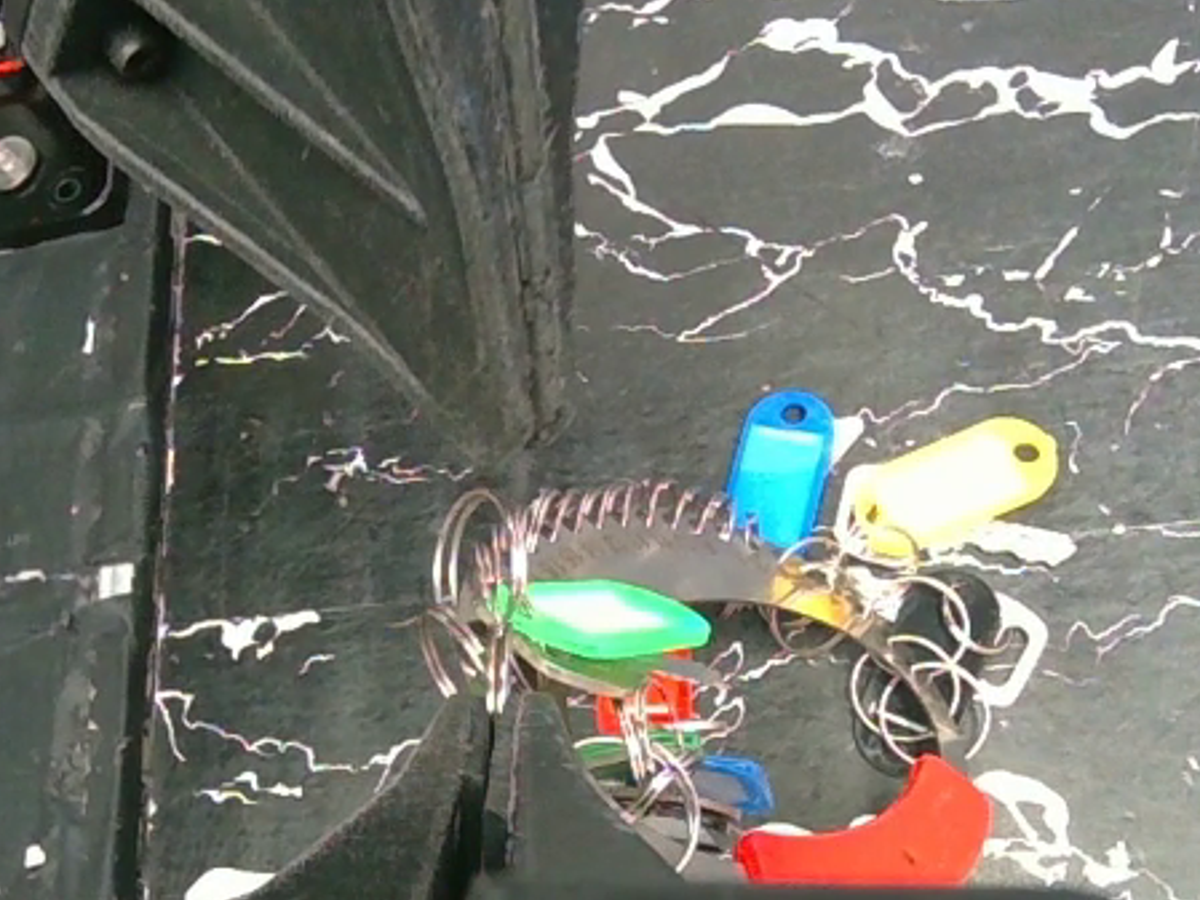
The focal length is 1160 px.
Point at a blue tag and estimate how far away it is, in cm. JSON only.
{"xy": [779, 468], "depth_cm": 27.1}
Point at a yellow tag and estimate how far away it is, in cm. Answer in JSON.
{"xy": [952, 487], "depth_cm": 26.8}
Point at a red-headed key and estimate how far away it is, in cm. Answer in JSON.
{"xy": [912, 847], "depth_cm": 19.2}
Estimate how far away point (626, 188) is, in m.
0.317
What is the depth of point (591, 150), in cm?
32.3
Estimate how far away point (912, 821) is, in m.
0.198
